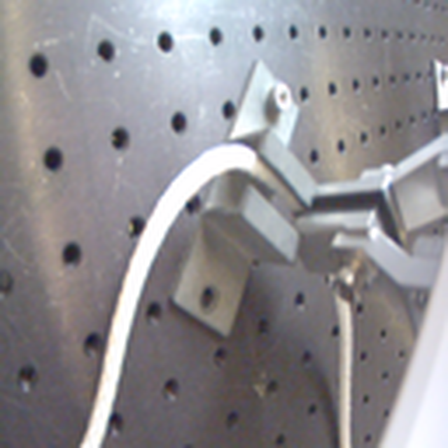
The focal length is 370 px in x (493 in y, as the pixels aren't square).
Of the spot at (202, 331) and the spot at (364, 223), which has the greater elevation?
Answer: The spot at (364, 223).
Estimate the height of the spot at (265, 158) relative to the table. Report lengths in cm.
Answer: About 2.7 centimeters.
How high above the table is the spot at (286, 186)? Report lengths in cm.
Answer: About 2.5 centimeters.
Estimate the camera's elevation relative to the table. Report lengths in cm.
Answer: About 12.2 centimeters.
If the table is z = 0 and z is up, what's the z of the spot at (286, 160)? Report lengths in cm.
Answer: About 2.8 centimeters.
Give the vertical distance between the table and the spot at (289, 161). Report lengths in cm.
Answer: About 2.8 centimeters.
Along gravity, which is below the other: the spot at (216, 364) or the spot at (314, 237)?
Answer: The spot at (216, 364).
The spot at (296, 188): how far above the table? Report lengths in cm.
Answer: About 2.8 centimeters.
